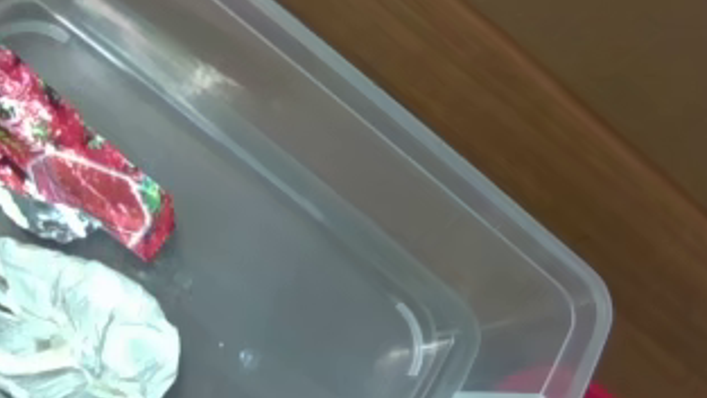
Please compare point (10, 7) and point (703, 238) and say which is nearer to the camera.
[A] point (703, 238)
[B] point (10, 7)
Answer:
B
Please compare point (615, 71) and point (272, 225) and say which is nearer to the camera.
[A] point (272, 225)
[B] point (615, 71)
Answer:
A
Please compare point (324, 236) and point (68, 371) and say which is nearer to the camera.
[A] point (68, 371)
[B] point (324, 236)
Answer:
A
